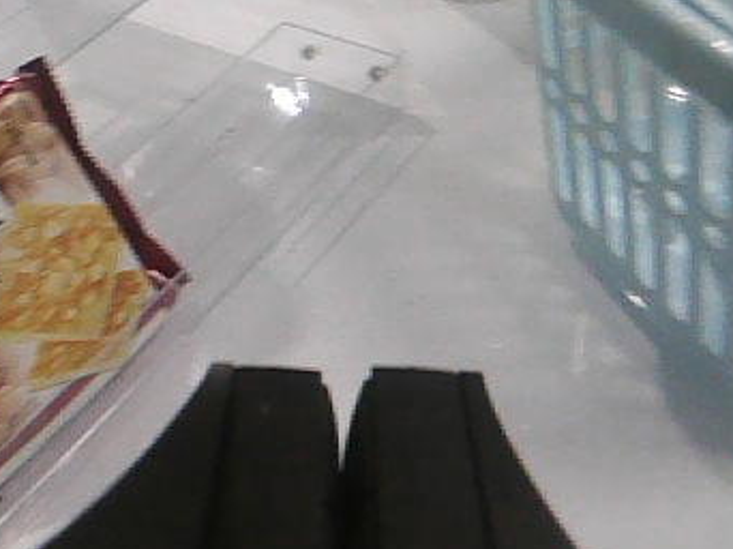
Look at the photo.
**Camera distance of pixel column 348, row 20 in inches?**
25 inches

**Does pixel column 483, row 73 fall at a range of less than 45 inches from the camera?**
Yes

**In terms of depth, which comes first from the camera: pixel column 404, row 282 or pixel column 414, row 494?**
Pixel column 414, row 494

